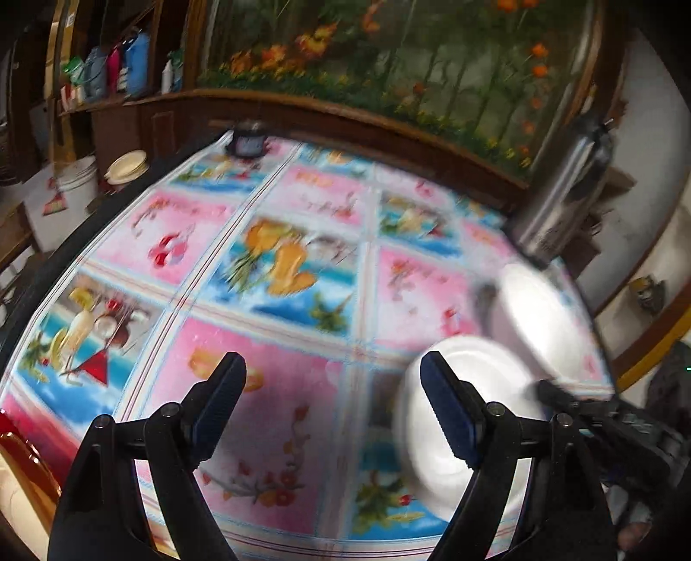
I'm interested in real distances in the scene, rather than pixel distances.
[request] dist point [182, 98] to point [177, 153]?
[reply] 0.925 metres or so.
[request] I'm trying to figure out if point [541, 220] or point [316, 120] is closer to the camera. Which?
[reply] Point [541, 220] is nearer.
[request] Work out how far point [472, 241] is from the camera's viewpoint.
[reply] About 0.366 metres from the camera.
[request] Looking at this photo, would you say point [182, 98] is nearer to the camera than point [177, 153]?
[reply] no
